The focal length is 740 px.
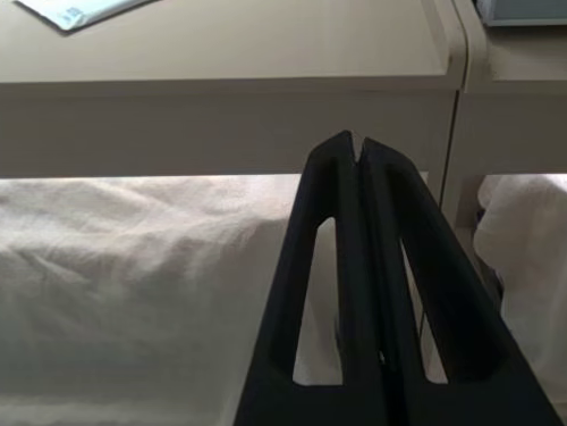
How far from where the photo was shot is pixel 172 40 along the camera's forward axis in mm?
630

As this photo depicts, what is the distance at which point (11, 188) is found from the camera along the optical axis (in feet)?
3.08

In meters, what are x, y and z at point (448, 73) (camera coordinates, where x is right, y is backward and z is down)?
(0.129, -0.579, -0.110)

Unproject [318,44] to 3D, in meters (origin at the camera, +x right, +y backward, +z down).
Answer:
(0.028, -0.619, -0.142)

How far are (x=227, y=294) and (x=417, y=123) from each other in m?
0.37

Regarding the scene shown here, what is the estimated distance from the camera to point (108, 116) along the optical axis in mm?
604

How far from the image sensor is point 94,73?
59.0 cm

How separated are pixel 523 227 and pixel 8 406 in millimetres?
684

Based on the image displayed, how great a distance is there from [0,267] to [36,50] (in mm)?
373

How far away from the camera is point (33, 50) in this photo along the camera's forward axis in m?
0.62

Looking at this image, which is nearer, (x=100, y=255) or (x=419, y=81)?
(x=419, y=81)

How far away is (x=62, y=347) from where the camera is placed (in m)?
0.93

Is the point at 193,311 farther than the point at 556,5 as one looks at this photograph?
Yes

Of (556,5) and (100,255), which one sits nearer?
(556,5)

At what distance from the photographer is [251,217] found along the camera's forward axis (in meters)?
0.87

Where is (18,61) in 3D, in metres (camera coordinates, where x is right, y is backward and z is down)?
(-0.219, -0.609, -0.125)

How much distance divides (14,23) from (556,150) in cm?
49.0

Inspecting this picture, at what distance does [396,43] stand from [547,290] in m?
0.45

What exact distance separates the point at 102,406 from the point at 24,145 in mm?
430

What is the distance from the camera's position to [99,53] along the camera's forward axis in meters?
0.62

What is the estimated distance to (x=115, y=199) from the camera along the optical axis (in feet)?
3.04
